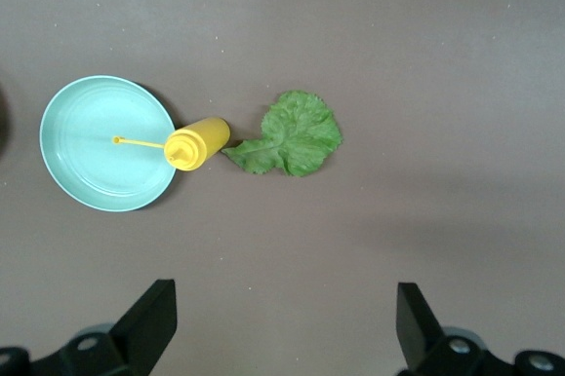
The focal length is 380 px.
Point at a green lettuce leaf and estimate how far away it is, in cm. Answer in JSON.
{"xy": [300, 128], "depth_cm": 54.0}
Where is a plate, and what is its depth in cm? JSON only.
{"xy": [109, 176], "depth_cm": 56.6}
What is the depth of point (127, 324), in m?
0.12
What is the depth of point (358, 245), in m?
0.59
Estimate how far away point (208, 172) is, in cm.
56.8
